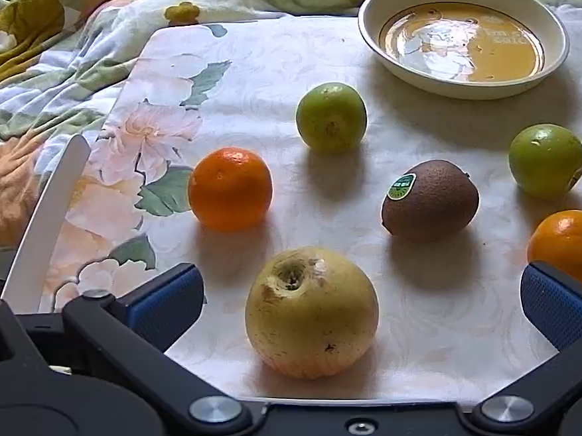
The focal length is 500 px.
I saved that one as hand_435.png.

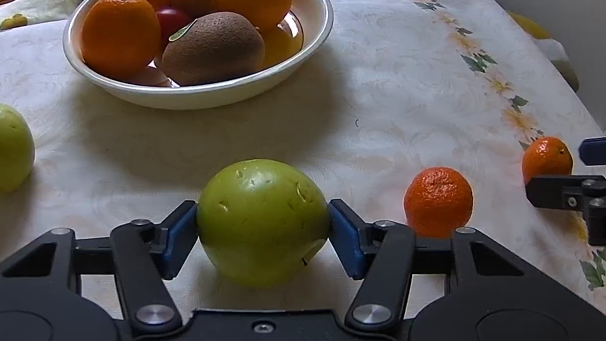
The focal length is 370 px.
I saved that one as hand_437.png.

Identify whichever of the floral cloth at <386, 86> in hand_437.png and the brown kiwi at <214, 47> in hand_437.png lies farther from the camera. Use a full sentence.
Checking the floral cloth at <386, 86> in hand_437.png against the brown kiwi at <214, 47> in hand_437.png, the farther from the camera turns out to be the floral cloth.
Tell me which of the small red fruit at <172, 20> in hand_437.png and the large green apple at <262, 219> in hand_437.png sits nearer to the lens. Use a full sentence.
Checking the small red fruit at <172, 20> in hand_437.png against the large green apple at <262, 219> in hand_437.png, the one with less depth is the large green apple.
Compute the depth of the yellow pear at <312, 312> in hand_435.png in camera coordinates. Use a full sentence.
The distance from the camera to the yellow pear at <312, 312> in hand_435.png is 223 mm.
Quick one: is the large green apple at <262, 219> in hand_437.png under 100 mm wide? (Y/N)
Y
